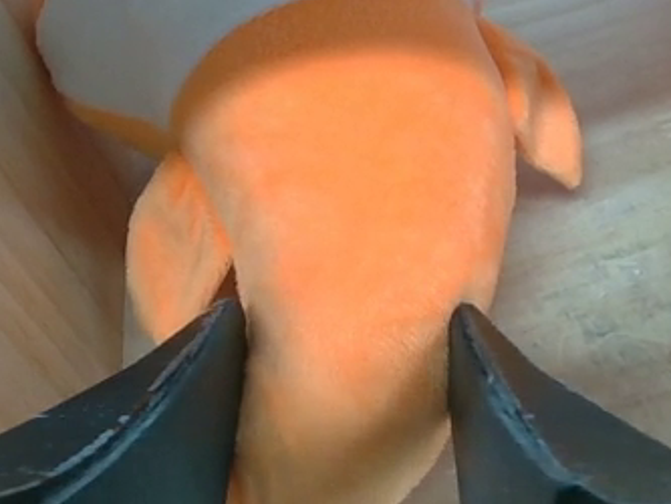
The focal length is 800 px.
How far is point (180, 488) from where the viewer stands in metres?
0.104

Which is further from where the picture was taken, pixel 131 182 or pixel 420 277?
pixel 131 182

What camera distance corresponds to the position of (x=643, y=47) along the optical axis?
0.238 metres

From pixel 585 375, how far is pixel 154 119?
0.112 meters

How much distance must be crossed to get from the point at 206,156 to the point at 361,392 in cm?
5.9

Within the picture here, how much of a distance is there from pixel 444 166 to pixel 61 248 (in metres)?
0.097

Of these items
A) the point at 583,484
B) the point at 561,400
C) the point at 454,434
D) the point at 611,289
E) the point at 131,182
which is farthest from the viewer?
the point at 131,182

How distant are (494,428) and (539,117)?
0.376 ft

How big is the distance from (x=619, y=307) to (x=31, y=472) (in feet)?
0.473

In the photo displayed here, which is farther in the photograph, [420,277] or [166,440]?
[420,277]

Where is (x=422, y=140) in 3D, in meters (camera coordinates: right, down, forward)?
(0.017, -0.022, 0.152)

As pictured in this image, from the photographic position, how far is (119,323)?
21.7cm

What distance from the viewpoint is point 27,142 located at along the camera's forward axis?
19.1 cm

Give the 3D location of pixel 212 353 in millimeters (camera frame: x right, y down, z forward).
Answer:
(-19, 15, 122)

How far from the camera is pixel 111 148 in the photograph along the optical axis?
24.3cm

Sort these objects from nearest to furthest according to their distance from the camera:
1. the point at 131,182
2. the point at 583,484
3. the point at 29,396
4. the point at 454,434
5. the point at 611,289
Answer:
the point at 583,484 < the point at 454,434 < the point at 29,396 < the point at 611,289 < the point at 131,182

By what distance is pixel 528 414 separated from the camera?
0.296 ft

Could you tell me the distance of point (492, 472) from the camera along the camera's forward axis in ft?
0.310

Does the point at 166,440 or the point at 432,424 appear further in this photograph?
the point at 432,424

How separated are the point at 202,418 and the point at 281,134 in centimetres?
6.0

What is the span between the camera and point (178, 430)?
103 millimetres

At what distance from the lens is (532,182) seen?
21.4 centimetres

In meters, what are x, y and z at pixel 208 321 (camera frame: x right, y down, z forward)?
(-0.021, 0.011, 0.131)
